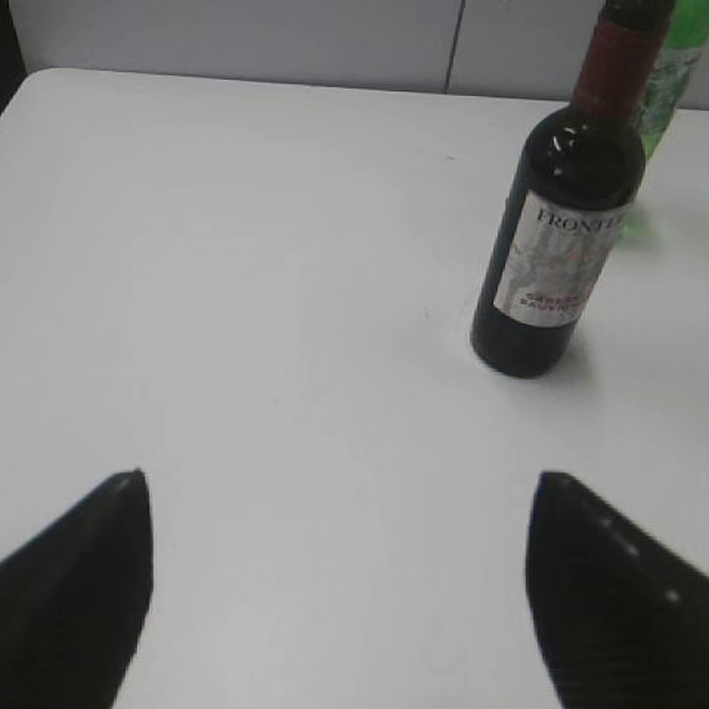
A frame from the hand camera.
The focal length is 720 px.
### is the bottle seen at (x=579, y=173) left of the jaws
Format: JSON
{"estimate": false}

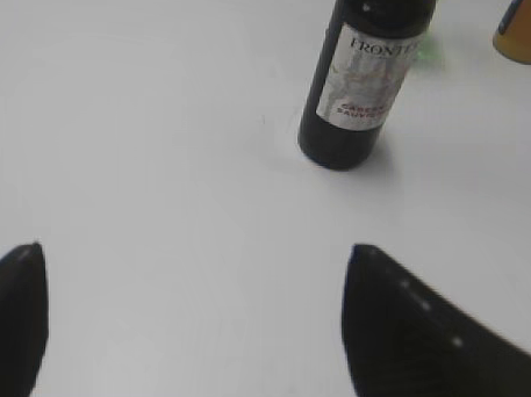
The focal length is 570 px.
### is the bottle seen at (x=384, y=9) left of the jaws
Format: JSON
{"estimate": false}

